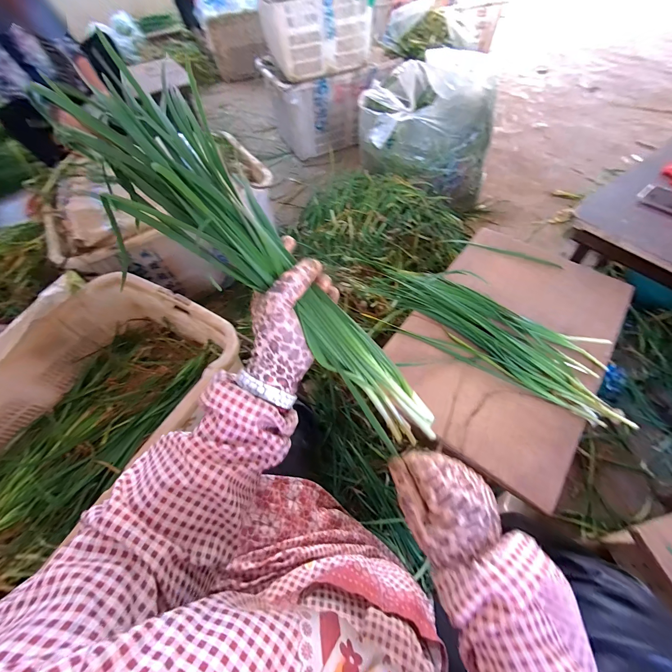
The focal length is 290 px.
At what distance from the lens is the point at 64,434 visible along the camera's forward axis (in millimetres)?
696

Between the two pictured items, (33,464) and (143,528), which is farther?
(33,464)

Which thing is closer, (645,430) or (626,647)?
(626,647)

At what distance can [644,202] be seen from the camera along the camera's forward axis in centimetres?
68.2

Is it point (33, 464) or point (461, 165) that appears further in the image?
point (461, 165)

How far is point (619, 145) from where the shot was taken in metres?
1.532

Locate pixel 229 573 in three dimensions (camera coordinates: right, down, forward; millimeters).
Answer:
(-124, 276, 343)

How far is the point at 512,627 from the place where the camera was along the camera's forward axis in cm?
21.7

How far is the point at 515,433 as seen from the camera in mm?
491

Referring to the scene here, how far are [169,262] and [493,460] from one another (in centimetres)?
100.7

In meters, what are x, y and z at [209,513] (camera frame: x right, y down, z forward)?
(-0.114, 0.160, 0.265)

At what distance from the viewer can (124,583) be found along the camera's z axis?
0.210 meters

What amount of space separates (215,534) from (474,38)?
210.8 centimetres

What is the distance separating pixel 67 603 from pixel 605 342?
78.1 centimetres

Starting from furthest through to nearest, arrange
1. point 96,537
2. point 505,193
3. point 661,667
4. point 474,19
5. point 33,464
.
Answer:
1. point 474,19
2. point 505,193
3. point 33,464
4. point 661,667
5. point 96,537

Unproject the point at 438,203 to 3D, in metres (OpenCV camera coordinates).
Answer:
(0.366, -0.472, 1.048)

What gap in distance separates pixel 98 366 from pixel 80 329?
114 millimetres

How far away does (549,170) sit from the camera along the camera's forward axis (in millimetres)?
1482

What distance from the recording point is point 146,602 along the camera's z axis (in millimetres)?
213

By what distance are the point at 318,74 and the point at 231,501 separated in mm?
1655

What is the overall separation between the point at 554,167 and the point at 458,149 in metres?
0.743

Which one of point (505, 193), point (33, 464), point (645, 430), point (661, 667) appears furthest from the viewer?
point (505, 193)

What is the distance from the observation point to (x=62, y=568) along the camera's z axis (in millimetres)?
208
